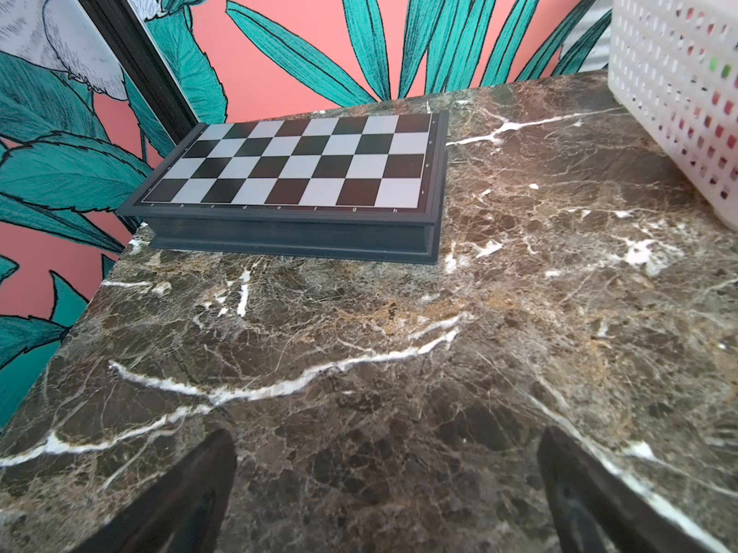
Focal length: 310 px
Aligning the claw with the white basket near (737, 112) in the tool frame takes 19.5 cm to the right and 8.3 cm up.
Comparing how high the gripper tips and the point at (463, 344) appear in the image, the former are lower.
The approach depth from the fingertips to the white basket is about 12.6 cm.
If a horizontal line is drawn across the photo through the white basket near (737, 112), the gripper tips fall below it.
